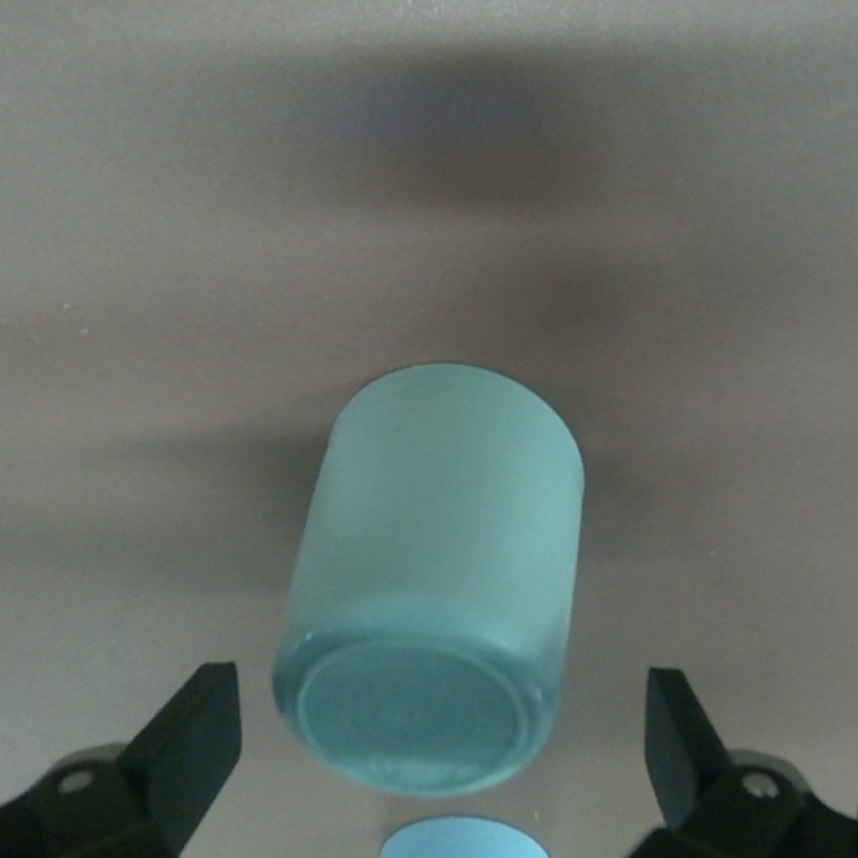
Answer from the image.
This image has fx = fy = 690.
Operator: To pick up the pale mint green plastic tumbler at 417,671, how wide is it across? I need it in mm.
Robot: 60 millimetres wide.
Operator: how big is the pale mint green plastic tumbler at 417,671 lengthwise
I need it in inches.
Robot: My estimate is 4.1 inches.
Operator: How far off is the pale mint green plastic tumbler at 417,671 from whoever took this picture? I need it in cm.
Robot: That's 12.5 centimetres.
